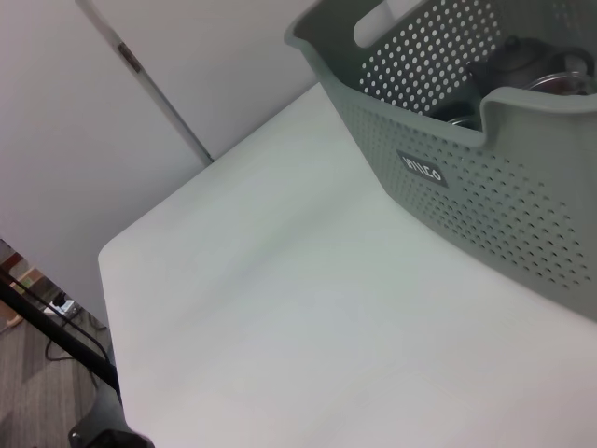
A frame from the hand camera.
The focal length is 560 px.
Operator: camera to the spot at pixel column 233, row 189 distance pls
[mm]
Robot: ~767 mm.
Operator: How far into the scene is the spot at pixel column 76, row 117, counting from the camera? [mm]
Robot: ~794 mm.
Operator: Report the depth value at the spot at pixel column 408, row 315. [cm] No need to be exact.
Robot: ~45 cm.
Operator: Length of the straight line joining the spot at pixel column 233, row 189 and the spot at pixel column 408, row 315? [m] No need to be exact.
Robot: ~0.38 m.
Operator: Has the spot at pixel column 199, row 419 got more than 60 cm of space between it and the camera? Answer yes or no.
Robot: No.
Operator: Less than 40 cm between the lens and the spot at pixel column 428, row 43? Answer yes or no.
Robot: No.
